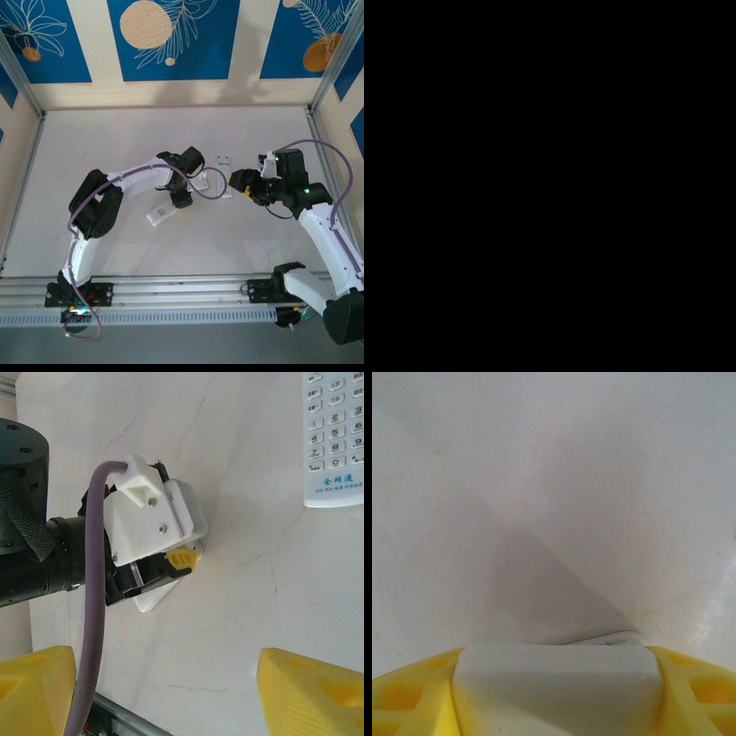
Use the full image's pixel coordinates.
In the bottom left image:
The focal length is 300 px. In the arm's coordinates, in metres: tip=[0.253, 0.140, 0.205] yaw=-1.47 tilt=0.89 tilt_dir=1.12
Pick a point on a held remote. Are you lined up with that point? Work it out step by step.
Held remote: at (152, 599)
Spot straight below the gripper: (348, 591)
Gap right in the picture: about -0.222 m
Gap up in the picture: about -0.038 m
Picture right, in the arm's axes = (cos(yaw), sin(yaw)) = (cos(-1.47), sin(-1.47)) = (0.101, -0.995)
Picture up, in the arm's axes = (-sin(yaw), cos(yaw)) = (0.995, 0.101)
Move = gap right * picture right + gap up * picture up = -0.222 * (0.101, -0.995) + (-0.038) * (0.995, 0.101) = (-0.060, 0.217) m
New position = tip + move = (0.253, 0.140) + (-0.060, 0.217) = (0.193, 0.357) m
Length of the move = sqrt((-0.060)^2 + 0.217^2) = 0.225 m
Lined up (within 0.02 m)? 0.225 >= 0.02, so no
